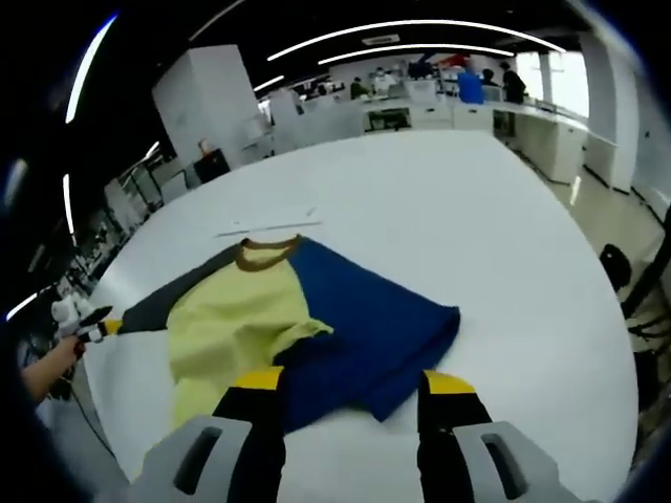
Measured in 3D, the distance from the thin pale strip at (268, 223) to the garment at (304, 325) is 29 cm.
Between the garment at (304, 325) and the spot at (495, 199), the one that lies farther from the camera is the spot at (495, 199).
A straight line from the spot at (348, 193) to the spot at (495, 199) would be 27 cm long.
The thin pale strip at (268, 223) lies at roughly 41 cm from the camera.
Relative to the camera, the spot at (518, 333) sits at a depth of 15 cm.
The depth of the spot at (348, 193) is 41 cm.
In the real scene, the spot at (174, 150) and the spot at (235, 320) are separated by 365 cm, point to point.
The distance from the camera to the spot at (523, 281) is 19 cm.
